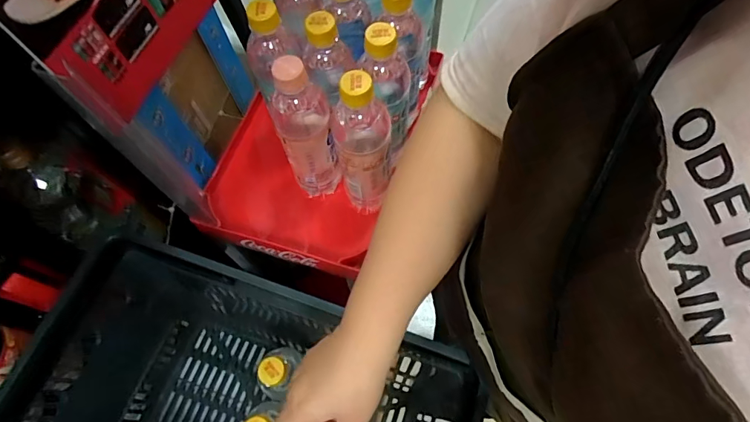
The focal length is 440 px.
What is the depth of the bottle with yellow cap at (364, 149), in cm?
47.2
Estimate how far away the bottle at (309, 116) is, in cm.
48.3
